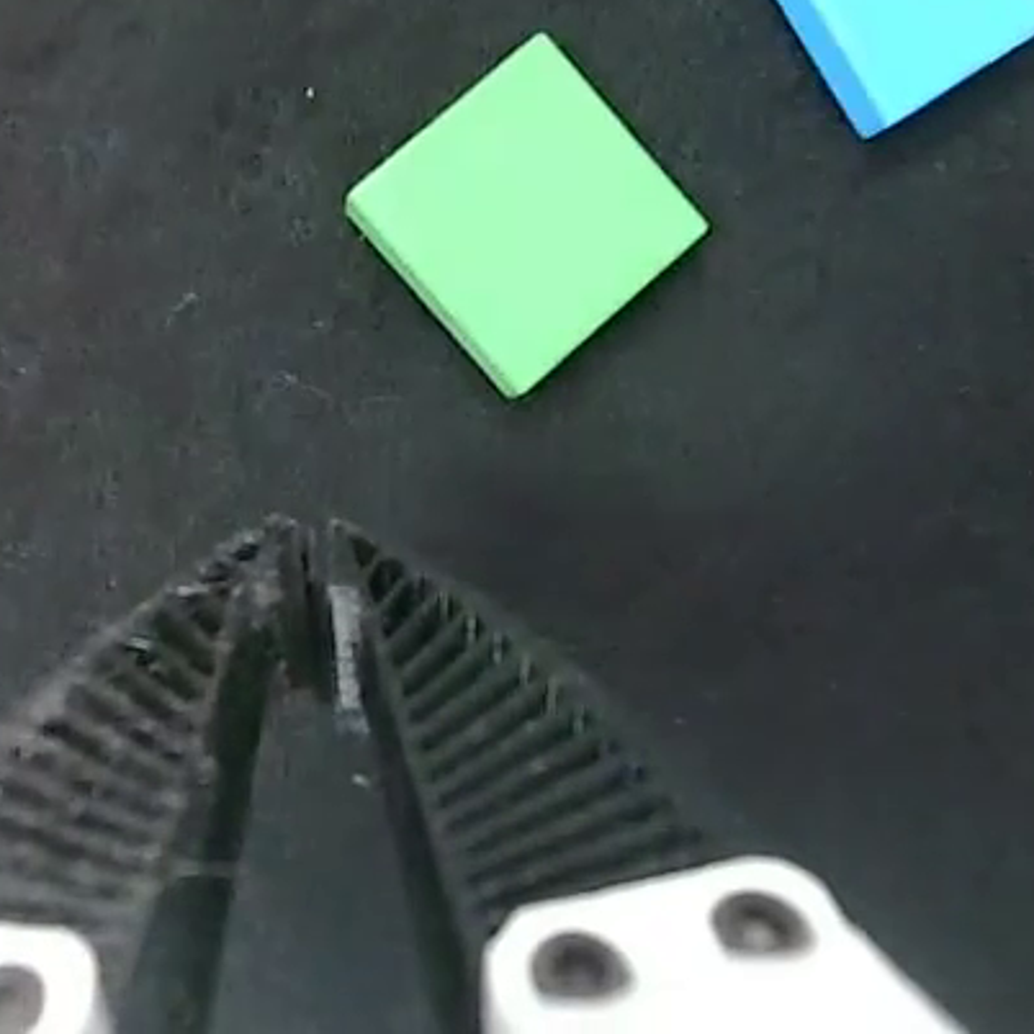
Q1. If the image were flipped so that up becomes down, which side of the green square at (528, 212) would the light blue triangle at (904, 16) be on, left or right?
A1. right

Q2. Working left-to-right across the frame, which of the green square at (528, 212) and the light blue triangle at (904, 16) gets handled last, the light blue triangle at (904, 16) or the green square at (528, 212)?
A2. the light blue triangle

